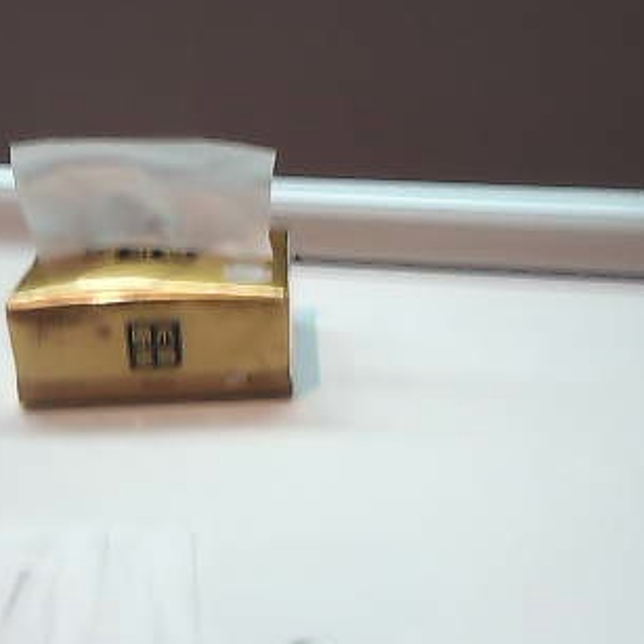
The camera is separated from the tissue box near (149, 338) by 46.2 centimetres.
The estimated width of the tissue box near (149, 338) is 7.5 centimetres.
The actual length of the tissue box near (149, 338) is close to 13.1 centimetres.
